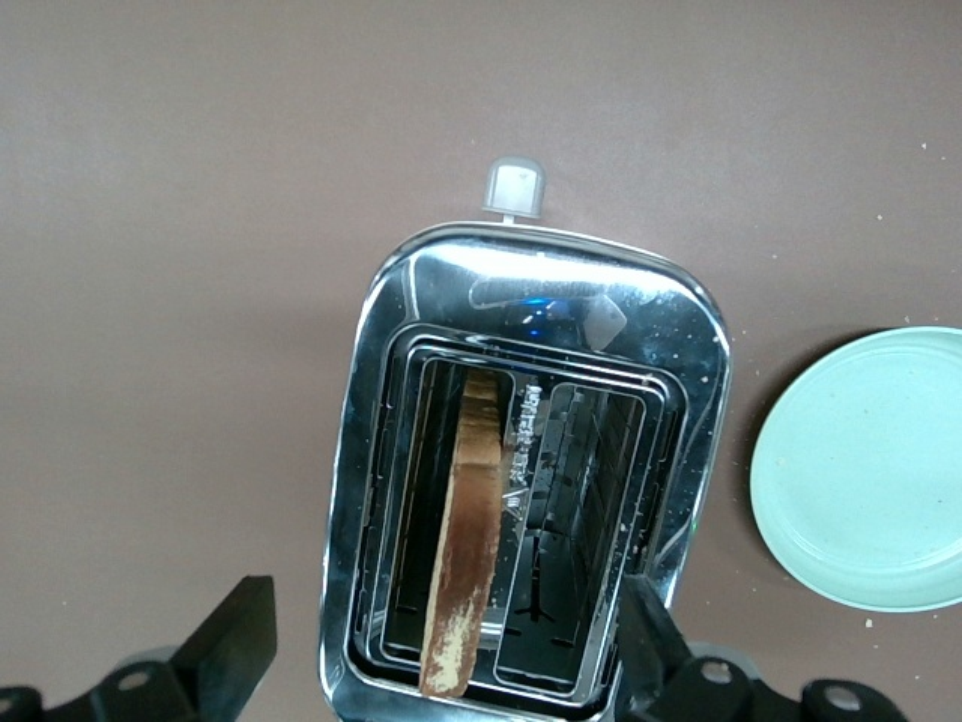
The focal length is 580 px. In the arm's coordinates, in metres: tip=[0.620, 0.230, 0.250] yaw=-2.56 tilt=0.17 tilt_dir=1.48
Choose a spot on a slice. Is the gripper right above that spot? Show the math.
Slice: at (466, 557)
Going straight down, the gripper lands at: (466, 527)
Error right in the image ~ 0.000 m
Error up in the image ~ -0.009 m
Image right, in the arm's axes = (cos(yaw), sin(yaw)) = (cos(-2.56), sin(-2.56)) = (-0.836, -0.549)
Image up, in the arm's axes = (-sin(yaw), cos(yaw)) = (0.549, -0.836)
Move = error right * image right + error up * image up = 0.000 * (-0.836, -0.549) + (-0.009) * (0.549, -0.836) = (-0.005, 0.008) m
New position = tip + move = (0.620, 0.230) + (-0.005, 0.008) = (0.615, 0.238) m
Distance to move = sqrt((-0.005)**2 + 0.008**2) = 0.009 m
Lined up (within 0.02 m)? 0.009 < 0.02, so yes
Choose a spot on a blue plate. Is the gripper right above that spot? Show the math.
Blue plate: at (857, 462)
Going straight down, the gripper lands at: (466, 527)
Error right in the image ~ 0.240 m
Error up in the image ~ -0.061 m, ignoring height (the point only appears above the landing spot because of the viewpoint)
Image right, in the arm's axes = (cos(yaw), sin(yaw)) = (cos(-2.56), sin(-2.56)) = (-0.836, -0.549)
Image up, in the arm's axes = (-sin(yaw), cos(yaw)) = (0.549, -0.836)
Move = error right * image right + error up * image up = 0.240 * (-0.836, -0.549) + (-0.061) * (0.549, -0.836) = (-0.234, -0.081) m
New position = tip + move = (0.620, 0.230) + (-0.234, -0.081) = (0.386, 0.149) m
Distance to move = sqrt((-0.234)**2 + (-0.081)**2) = 0.248 m
Lined up (within 0.02 m)? 0.248 >= 0.02, so no
